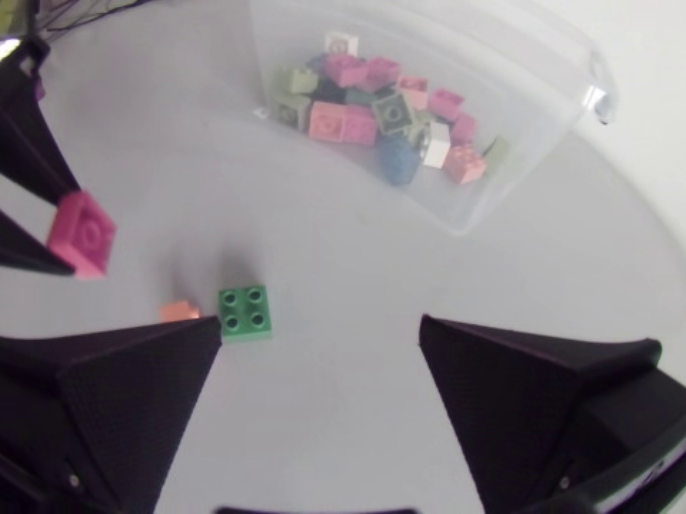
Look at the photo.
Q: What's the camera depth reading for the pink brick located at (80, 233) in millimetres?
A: Maybe 112 mm.
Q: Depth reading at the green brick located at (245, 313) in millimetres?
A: The green brick located at (245, 313) sits about 194 mm away.
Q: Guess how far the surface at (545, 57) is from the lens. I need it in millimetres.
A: It's about 220 mm away.
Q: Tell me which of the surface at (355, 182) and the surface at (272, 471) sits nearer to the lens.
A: The closer one is the surface at (272, 471).
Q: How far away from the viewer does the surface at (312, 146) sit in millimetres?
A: Roughly 297 mm.
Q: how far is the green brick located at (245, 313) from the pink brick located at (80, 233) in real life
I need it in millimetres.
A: Around 110 mm, point to point.
